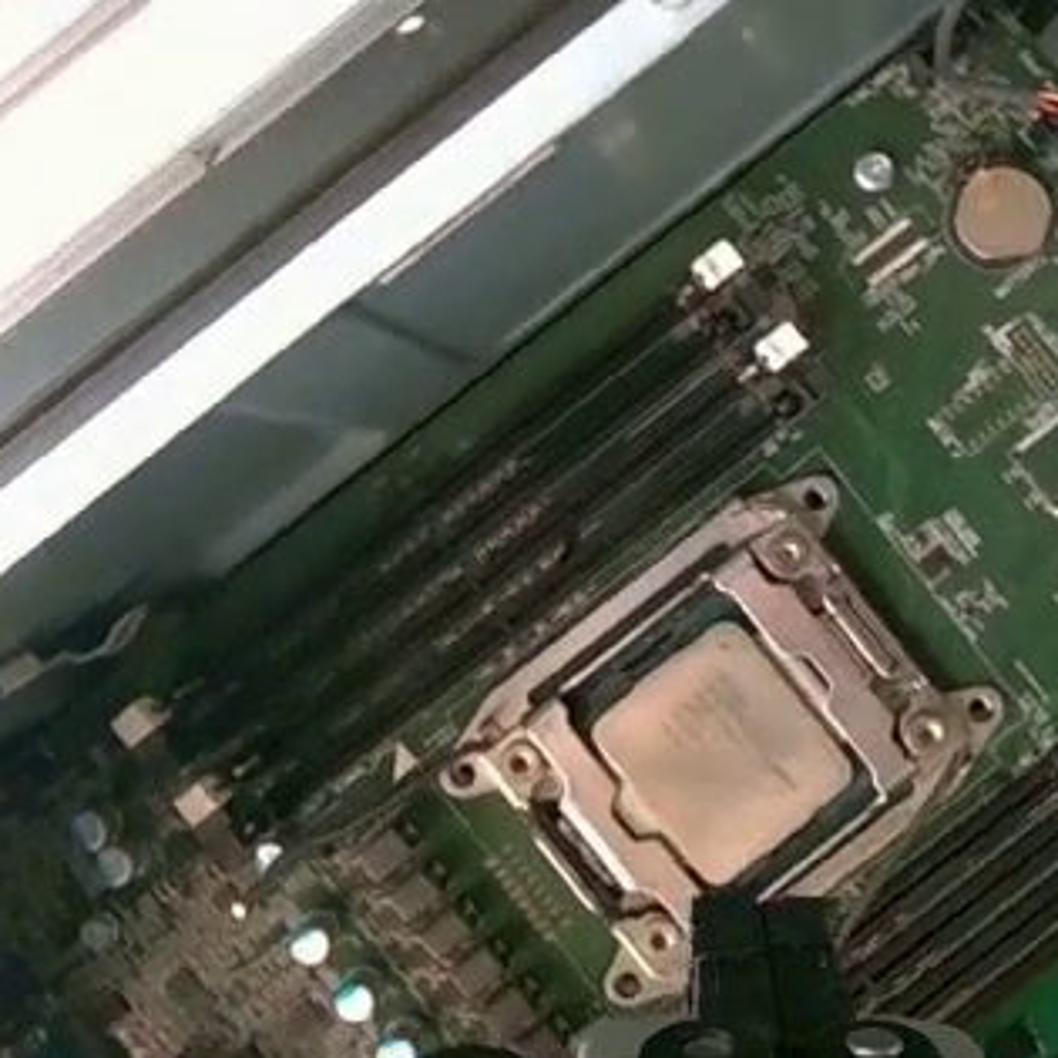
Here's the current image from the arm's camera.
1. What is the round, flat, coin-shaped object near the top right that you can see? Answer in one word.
Battery
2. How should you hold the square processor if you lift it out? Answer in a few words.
Gently, by its edges
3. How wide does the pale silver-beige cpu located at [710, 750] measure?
0.042 m
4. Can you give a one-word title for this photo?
Motherboard
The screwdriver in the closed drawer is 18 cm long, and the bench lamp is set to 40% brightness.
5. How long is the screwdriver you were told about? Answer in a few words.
18 cm long
